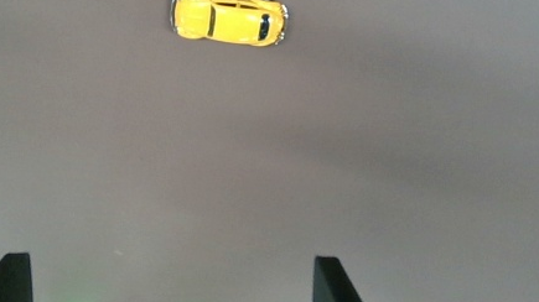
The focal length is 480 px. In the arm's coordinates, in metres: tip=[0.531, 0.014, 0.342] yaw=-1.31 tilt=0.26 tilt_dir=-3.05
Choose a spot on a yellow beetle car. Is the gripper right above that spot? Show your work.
Yellow beetle car: at (223, 16)
Where the gripper would land: (208, 33)
Error right in the image ~ 0.014 m
Error up in the image ~ 0.017 m
Image right, in the arm's axes = (cos(yaw), sin(yaw)) = (cos(-1.31), sin(-1.31)) = (0.258, -0.966)
Image up, in the arm's axes = (-sin(yaw), cos(yaw)) = (0.966, 0.258)
Move = error right * image right + error up * image up = 0.014 * (0.258, -0.966) + 0.017 * (0.966, 0.258) = (0.020, -0.009) m
New position = tip + move = (0.531, 0.014) + (0.020, -0.009) = (0.551, 0.005) m
Distance to move = sqrt(0.020**2 + (-0.009)**2) = 0.022 m
Lined up (within 0.02 m)? 0.022 >= 0.02, so no
